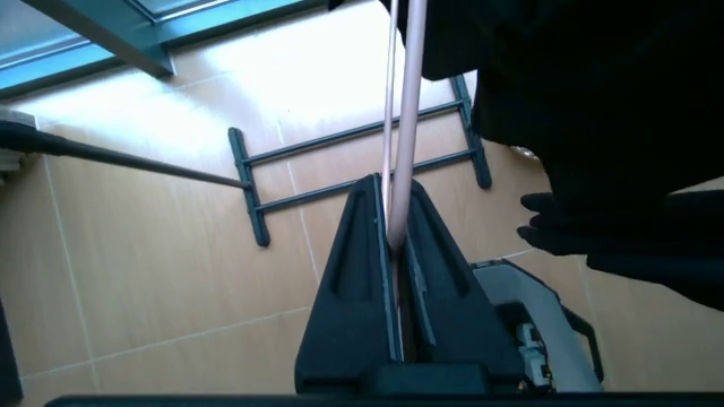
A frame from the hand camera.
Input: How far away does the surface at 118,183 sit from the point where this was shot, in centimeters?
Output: 127.1 cm.
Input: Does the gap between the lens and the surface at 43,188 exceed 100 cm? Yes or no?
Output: Yes.
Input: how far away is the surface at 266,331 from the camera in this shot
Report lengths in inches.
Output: 47.8 in.
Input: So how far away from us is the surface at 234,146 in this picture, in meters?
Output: 1.224 m.
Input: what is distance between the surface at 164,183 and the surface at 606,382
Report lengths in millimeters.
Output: 1598 mm.
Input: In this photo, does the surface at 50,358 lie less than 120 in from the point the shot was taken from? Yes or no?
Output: Yes.
